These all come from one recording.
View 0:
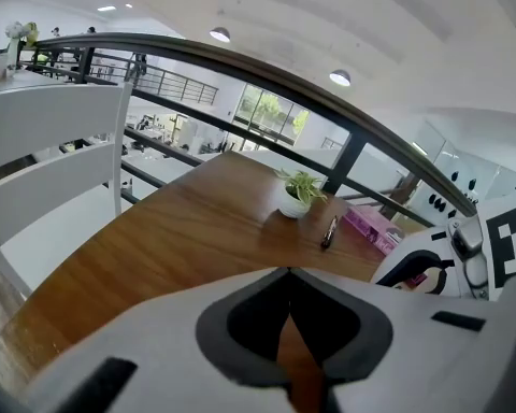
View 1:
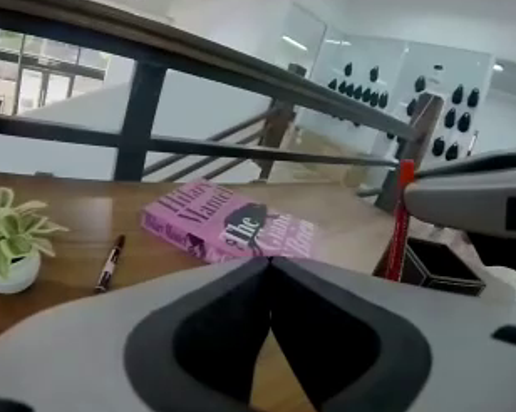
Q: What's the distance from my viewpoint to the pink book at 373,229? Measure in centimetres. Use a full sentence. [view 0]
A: Relative to the camera, the pink book at 373,229 sits at a depth of 31.5 cm.
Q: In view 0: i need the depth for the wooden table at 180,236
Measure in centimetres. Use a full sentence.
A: Seen from the camera, the wooden table at 180,236 lies at a depth of 18.0 cm.
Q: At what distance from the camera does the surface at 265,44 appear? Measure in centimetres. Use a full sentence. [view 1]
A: Seen from the camera, the surface at 265,44 lies at a depth of 302.2 cm.
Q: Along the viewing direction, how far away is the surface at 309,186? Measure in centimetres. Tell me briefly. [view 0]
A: The depth of the surface at 309,186 is 26.2 cm.
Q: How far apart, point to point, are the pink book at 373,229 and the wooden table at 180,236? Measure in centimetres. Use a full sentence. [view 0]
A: The straight-line distance between the pink book at 373,229 and the wooden table at 180,236 is 37.7 cm.
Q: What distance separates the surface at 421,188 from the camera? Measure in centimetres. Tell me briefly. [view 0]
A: The surface at 421,188 sits 265.2 cm from the camera.
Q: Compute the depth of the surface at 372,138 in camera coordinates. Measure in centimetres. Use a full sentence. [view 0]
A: Relative to the camera, the surface at 372,138 sits at a depth of 42.5 cm.
